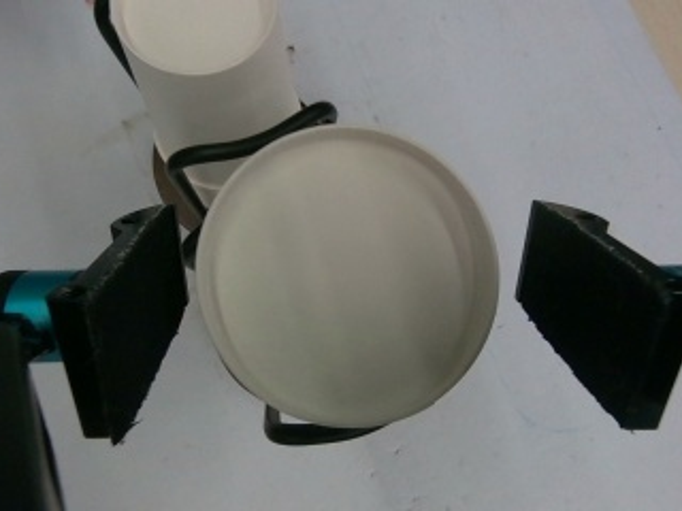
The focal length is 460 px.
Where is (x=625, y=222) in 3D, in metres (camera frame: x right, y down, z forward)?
(0.188, -0.022, 0.316)

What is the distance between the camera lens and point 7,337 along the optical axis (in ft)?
0.21

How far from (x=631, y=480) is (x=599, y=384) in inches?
10.41

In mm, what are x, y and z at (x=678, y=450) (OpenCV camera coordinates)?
(208, 120, 296)

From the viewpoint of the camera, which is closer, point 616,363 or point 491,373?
point 616,363

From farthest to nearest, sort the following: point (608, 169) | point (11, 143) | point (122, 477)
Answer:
point (608, 169), point (11, 143), point (122, 477)

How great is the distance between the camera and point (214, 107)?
159 mm

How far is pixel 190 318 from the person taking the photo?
273 millimetres

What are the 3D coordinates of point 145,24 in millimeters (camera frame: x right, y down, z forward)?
(-63, -75, 145)

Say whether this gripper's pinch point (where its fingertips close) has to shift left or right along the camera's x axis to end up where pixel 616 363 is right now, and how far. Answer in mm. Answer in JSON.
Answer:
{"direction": "right", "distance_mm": 46}

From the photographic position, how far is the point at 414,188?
0.10 meters

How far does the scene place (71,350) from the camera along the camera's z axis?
0.229 feet

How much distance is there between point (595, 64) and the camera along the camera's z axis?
33.3 cm

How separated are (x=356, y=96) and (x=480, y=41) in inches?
3.86

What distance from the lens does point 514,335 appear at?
0.29 meters

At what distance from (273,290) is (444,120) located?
25.2cm

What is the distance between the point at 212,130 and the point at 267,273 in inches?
3.85

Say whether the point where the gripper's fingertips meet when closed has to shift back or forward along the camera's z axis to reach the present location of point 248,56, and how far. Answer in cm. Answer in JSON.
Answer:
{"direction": "forward", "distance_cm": 3.4}

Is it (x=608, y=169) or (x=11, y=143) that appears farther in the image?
(x=608, y=169)

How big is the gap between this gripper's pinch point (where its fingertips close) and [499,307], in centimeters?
20.9

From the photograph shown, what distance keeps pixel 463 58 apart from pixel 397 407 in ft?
0.96

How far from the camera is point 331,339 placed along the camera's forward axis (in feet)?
0.31

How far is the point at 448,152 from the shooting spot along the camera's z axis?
12.19 inches

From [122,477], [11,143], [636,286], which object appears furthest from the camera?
[11,143]

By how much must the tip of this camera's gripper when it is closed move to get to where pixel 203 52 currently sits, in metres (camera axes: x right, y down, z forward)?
(-0.047, -0.072, 0.034)

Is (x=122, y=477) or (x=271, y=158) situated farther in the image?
(x=122, y=477)

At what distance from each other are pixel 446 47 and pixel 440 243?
0.881 feet
